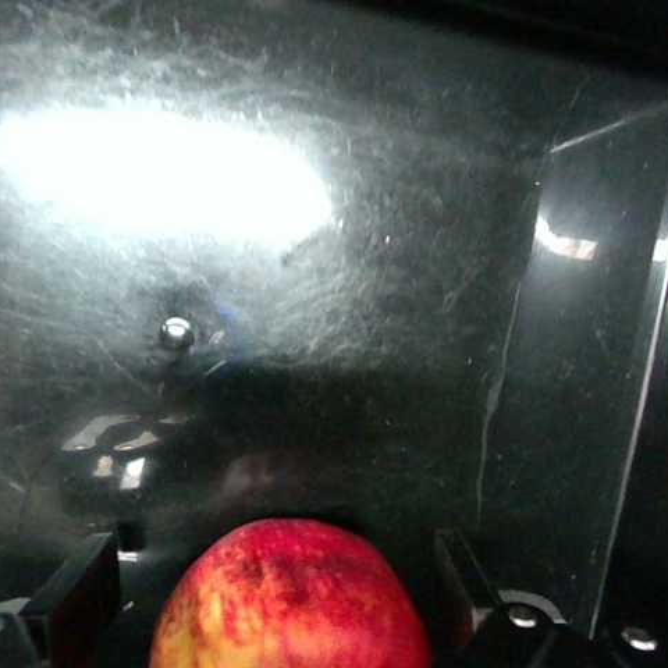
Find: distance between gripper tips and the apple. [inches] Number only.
1.7

